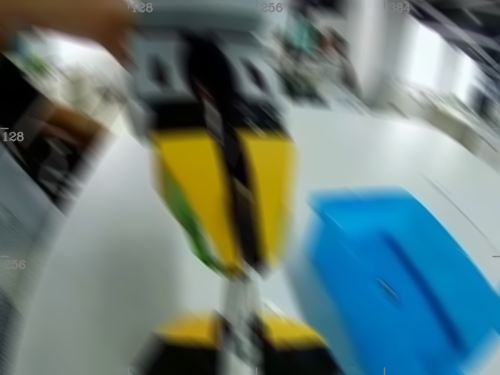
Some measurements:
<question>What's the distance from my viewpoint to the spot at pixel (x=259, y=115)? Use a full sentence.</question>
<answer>The picture puts the spot at pixel (x=259, y=115) at a depth of 10.2 cm.</answer>
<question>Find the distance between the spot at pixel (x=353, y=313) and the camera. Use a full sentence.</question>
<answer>Measured from the camera, the spot at pixel (x=353, y=313) is 14.2 cm away.</answer>
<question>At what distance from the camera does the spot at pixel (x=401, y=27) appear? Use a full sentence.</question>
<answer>The z-distance from the camera to the spot at pixel (x=401, y=27) is 297.9 cm.</answer>
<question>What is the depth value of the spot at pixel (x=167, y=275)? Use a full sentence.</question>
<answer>Looking through the camera, the spot at pixel (x=167, y=275) is about 17.9 cm away.</answer>
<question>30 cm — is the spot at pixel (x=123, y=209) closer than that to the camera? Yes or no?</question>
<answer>Yes.</answer>
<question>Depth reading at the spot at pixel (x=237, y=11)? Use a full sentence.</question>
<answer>The camera sees the spot at pixel (x=237, y=11) at a depth of 11.4 cm.</answer>
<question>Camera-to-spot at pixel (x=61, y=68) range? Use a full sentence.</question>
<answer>The camera is separated from the spot at pixel (x=61, y=68) by 290.0 cm.</answer>
